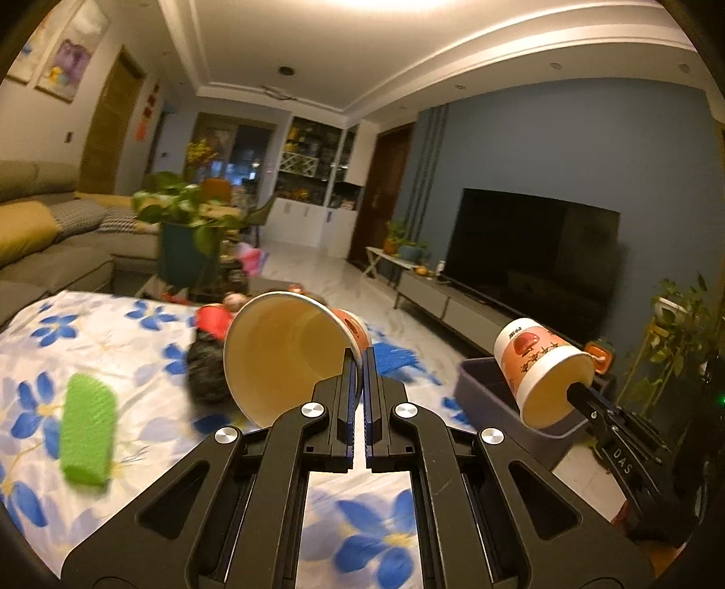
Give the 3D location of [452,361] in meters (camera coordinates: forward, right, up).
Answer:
(1.756, 0.602, -0.449)

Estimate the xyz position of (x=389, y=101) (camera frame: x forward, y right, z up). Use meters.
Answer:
(3.031, 0.367, 2.560)

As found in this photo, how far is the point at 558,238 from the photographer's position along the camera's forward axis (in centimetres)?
140.6

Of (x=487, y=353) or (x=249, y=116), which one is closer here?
(x=487, y=353)

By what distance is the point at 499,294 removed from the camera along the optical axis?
6.016ft

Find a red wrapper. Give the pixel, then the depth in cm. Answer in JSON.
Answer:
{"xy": [213, 319], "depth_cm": 34.6}

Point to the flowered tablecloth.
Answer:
(104, 344)

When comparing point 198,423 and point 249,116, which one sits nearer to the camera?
point 198,423

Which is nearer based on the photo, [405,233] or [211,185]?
[211,185]

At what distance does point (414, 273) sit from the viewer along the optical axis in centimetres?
246.7

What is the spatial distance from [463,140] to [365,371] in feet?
9.761

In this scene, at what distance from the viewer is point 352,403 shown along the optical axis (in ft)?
0.294

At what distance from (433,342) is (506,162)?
63.95 inches

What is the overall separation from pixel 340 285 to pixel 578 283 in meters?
2.242

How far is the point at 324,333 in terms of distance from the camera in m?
0.165

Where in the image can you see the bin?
[481, 386]

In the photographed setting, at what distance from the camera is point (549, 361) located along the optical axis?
15.8cm

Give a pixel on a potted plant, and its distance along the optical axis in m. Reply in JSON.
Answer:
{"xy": [186, 226], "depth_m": 0.500}

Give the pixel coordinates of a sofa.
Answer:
[49, 240]

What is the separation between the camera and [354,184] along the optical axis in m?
4.341

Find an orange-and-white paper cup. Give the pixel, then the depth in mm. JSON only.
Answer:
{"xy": [285, 349], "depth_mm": 161}

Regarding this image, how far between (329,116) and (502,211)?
12.645ft

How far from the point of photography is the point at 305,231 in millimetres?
4812
